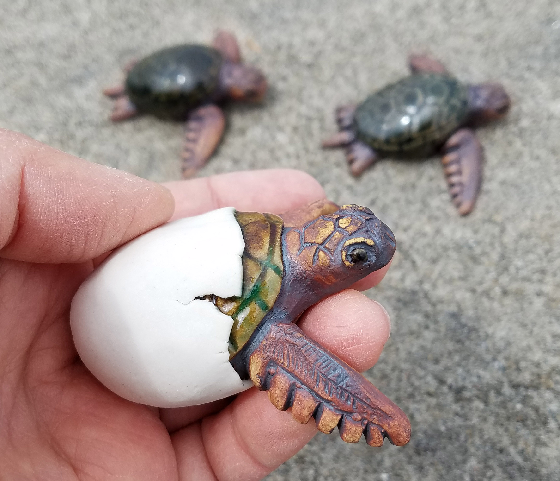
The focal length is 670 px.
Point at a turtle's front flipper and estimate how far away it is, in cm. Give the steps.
Pixel: (323, 388)
Edges: (258, 347), (407, 441)
Span in the image = √((407 - 258)² + (441 - 347)²) = 176 px
Actual span ≈ 3.6 cm
Distance from the camera = focal length × actual span / span in the image = 670 × 3.6 / 176 = 13.7 cm
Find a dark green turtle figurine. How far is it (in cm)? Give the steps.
Pixel: (424, 125)
Edges: (338, 124), (501, 117)
Span in the image = √((501 - 338)² + (124 - 117)²) = 163 px
Actual span ≈ 5.6 cm
Distance from the camera = focal length × actual span / span in the image = 670 × 5.6 / 163 = 23.0 cm
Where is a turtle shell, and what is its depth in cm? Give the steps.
Pixel: (255, 276)
Edges: (231, 357), (268, 214)
Span in the image = √((268 - 231)² + (357 - 214)²) = 148 px
Actual span ≈ 3.1 cm
Distance from the camera = focal length × actual span / span in the image = 670 × 3.1 / 148 = 14.0 cm
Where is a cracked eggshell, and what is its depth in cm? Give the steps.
Pixel: (164, 313)
Edges: (127, 397), (213, 211)
Span in the image = √((213 - 127)² + (397 - 211)²) = 205 px
Actual span ≈ 4.3 cm
Distance from the camera = focal length × actual span / span in the image = 670 × 4.3 / 205 = 14.1 cm
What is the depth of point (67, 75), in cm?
26.3
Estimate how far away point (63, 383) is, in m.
0.15
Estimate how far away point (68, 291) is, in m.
0.16
